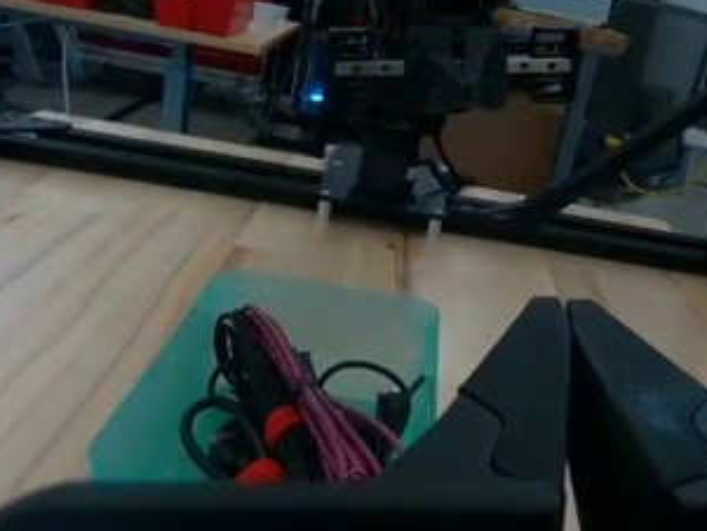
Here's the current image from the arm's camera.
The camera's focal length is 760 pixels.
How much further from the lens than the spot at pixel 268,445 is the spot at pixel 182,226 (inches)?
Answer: 12.8 inches
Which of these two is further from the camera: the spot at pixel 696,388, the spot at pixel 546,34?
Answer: the spot at pixel 546,34
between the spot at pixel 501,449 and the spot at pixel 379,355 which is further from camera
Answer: the spot at pixel 379,355
